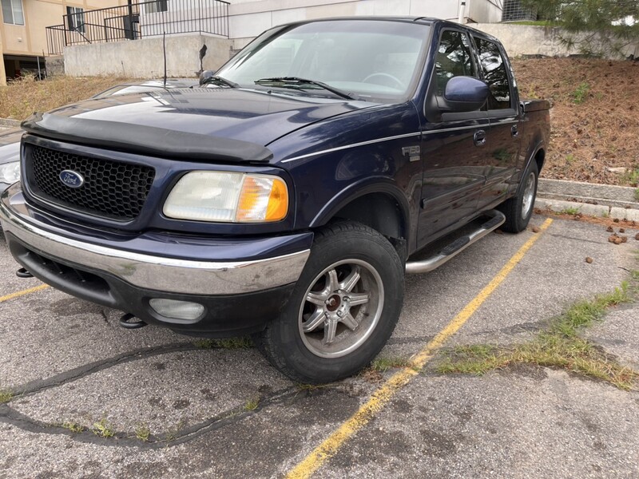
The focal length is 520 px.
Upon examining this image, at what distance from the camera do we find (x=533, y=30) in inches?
457

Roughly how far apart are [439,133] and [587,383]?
1.67 metres

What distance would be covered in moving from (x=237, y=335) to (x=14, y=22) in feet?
125

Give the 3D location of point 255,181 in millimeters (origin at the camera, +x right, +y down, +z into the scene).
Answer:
(-262, -239, 2137)

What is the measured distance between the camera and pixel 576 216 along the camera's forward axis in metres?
6.64

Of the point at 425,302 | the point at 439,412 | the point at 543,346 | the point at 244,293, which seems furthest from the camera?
the point at 425,302

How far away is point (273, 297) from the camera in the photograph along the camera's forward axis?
2.22 meters

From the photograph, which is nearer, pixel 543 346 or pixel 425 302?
pixel 543 346

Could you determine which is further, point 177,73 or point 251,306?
point 177,73

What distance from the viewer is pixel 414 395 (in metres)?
2.71

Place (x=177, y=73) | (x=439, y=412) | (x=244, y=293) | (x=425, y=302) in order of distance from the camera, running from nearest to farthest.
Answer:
(x=244, y=293), (x=439, y=412), (x=425, y=302), (x=177, y=73)

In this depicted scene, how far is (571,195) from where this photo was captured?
7105 millimetres

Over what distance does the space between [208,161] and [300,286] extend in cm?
68

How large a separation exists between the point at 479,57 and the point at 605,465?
3.26m

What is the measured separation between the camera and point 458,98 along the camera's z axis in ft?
10.5

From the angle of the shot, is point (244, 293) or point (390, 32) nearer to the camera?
point (244, 293)

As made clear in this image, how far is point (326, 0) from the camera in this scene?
1441cm

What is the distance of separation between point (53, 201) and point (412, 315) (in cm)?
238

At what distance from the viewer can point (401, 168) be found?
9.43 ft

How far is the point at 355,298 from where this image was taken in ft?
8.96

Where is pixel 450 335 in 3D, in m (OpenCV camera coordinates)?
(0.86, 0.63, 3.39)

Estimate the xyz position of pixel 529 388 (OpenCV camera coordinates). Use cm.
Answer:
(113, 80, 279)

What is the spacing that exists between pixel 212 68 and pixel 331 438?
50.0 ft
